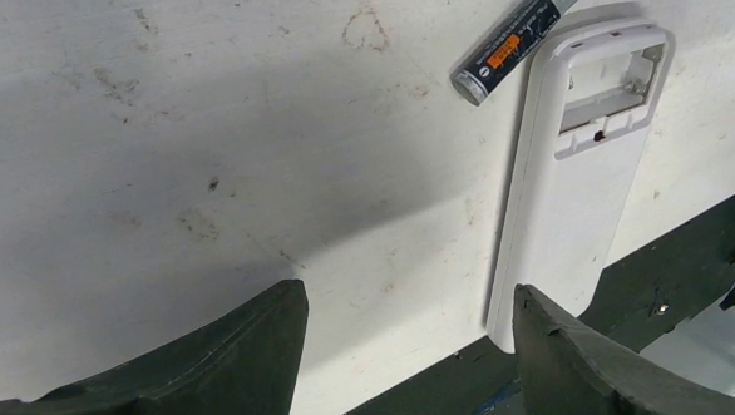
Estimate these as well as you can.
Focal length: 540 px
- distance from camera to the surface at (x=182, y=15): 11 centimeters
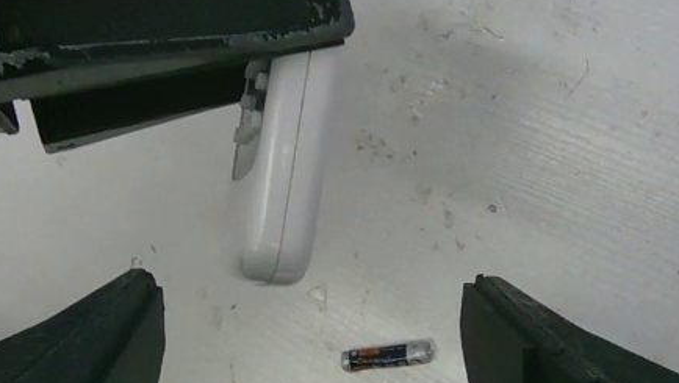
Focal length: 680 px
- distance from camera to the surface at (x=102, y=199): 39 centimeters
